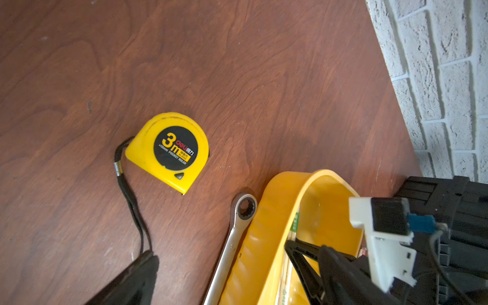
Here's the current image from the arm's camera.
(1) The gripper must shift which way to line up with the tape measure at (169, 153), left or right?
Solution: left
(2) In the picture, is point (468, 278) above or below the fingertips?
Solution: below
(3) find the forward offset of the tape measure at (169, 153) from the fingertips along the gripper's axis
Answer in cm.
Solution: 6.1 centimeters
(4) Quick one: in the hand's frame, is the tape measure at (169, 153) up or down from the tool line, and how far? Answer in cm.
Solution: up 2.7 centimeters
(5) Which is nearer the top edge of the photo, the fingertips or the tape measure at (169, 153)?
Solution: the tape measure at (169, 153)
